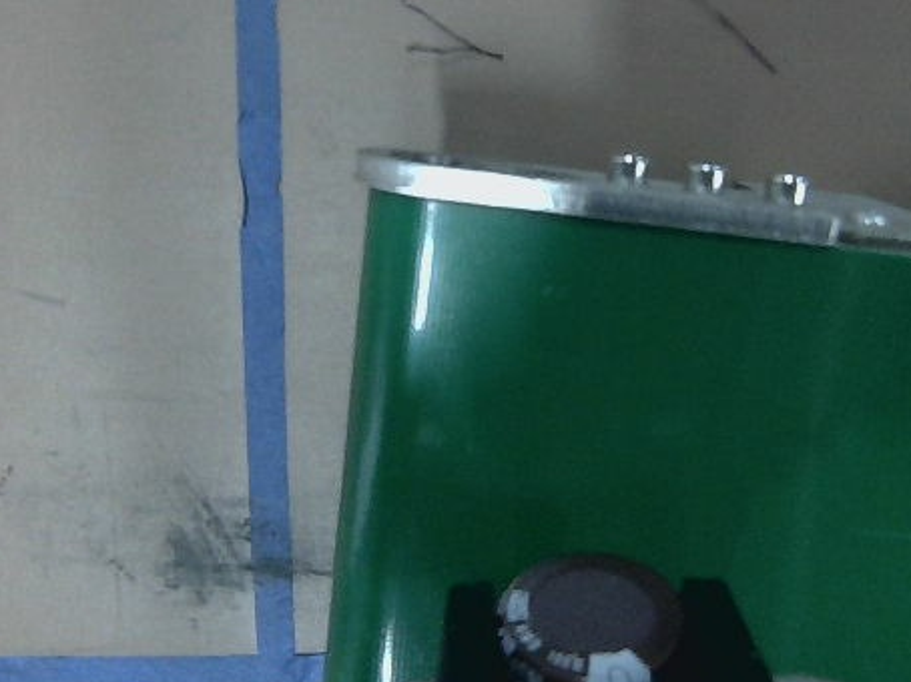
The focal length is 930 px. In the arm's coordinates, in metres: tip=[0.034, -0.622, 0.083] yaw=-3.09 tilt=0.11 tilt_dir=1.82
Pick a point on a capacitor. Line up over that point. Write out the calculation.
Capacitor: at (590, 622)
Going straight down, the gripper lands at: (585, 639)
Offset right in the image: about -0.001 m
Offset up in the image: about 0.016 m
Image right, in the arm's axes = (cos(yaw), sin(yaw)) = (cos(-3.09), sin(-3.09)) = (-0.999, -0.052)
Image up, in the arm's axes = (-sin(yaw), cos(yaw)) = (0.052, -0.999)
Move = offset right * image right + offset up * image up = -0.001 * (-0.999, -0.052) + 0.016 * (0.052, -0.999) = (0.002, -0.016) m
Target = tip + move = (0.034, -0.622) + (0.002, -0.016) = (0.036, -0.638) m
Length of the move = sqrt(0.002^2 + (-0.016)^2) = 0.016 m
Lined up already (within 0.02 m)? 0.016 < 0.02, so yes
